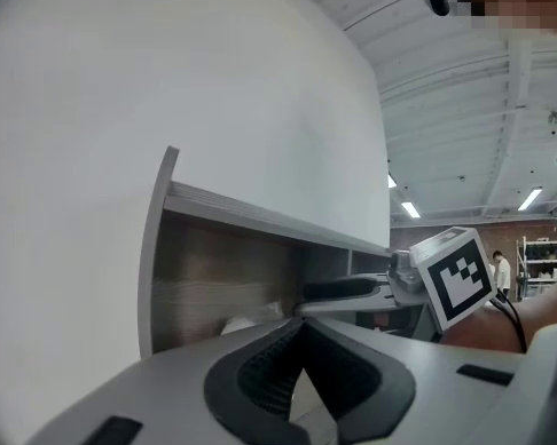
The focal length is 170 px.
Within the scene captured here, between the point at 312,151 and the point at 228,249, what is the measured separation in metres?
0.357

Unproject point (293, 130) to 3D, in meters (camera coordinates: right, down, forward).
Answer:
(0.037, -0.247, 0.434)

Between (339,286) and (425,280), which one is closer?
(425,280)

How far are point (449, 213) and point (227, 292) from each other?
224.24 inches

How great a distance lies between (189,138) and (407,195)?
171.23 inches

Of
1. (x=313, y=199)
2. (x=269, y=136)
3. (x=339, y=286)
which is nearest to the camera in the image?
(x=339, y=286)

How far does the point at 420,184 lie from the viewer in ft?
8.970

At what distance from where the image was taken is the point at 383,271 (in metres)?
0.500

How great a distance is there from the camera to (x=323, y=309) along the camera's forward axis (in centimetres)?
15.7

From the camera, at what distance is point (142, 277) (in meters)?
0.127

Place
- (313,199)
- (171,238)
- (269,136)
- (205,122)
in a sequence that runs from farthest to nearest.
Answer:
1. (313,199)
2. (269,136)
3. (205,122)
4. (171,238)

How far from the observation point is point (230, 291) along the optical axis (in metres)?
0.302

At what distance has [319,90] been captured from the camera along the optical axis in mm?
524

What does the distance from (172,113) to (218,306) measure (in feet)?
1.146

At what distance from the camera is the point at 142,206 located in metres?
0.233

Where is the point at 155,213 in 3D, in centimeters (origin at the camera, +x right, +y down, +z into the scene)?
(-10.8, -0.9, 13.7)

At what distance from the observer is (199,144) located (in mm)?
291

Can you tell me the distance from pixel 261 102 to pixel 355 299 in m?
0.448

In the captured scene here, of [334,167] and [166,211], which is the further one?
[334,167]

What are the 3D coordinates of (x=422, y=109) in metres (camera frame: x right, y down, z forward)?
(1.498, -1.260, 1.294)

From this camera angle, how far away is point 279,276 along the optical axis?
1.212 feet

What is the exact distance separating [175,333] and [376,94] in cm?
161.6

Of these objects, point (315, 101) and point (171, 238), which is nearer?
point (171, 238)
